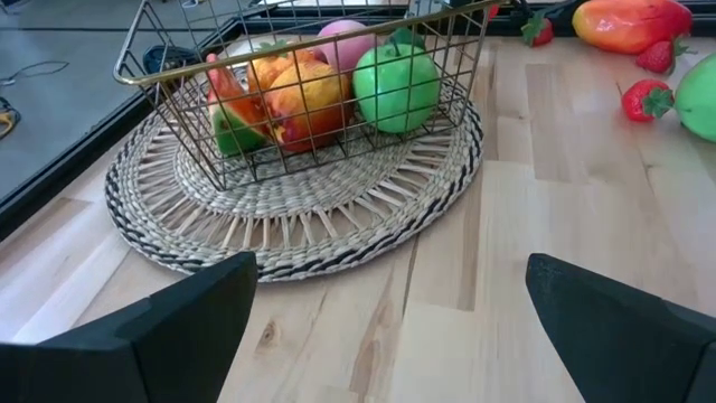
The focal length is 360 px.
Looking through the camera, the round woven mat at 302,213 is about 30.7 centimetres away.
The distance from the camera to the spot at pixel 154,187 is 35.1 centimetres.
Comparing the spot at pixel 519,34 and the spot at pixel 426,150, the smaller distance from the camera belongs to the spot at pixel 426,150.
In camera coordinates, the spot at pixel 446,362 has a depth of 21.8 centimetres.
The estimated depth of the spot at pixel 199,292 from the camera is 7.7 centimetres.
